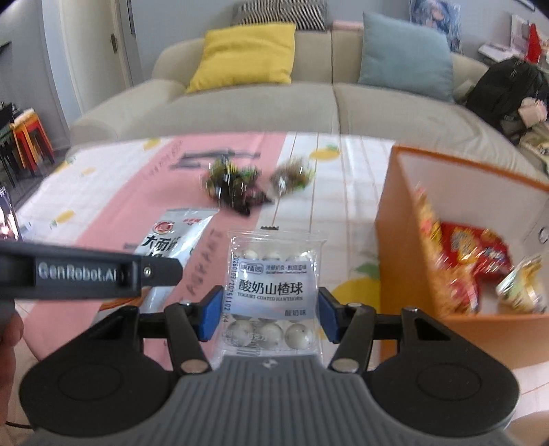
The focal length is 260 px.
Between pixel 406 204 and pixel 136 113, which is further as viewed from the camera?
pixel 136 113

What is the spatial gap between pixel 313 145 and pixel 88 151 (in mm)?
688

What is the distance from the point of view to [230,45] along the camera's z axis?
902mm

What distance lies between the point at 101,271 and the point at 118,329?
0.025 metres

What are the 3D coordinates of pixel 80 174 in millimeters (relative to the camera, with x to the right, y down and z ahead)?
(-502, -152, 527)

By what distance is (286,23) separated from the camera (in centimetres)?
93.2

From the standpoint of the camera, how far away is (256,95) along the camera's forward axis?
0.775 meters

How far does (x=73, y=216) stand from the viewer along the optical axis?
0.392 metres

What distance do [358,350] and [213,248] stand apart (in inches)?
10.50

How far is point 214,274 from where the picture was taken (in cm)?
28.3

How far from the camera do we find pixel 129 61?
6.961 ft

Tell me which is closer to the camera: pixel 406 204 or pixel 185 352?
pixel 185 352

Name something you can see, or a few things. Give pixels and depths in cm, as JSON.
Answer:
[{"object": "orange cardboard box", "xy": [398, 240], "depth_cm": 20.7}, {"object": "counter", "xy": [347, 192], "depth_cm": 38.0}]

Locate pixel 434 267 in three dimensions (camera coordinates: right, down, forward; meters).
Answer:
(0.098, 0.021, 0.131)

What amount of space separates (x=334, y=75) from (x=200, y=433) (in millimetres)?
1276

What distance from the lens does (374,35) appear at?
805 millimetres

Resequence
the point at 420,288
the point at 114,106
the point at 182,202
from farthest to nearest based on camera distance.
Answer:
1. the point at 114,106
2. the point at 182,202
3. the point at 420,288

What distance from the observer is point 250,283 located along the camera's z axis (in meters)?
0.135
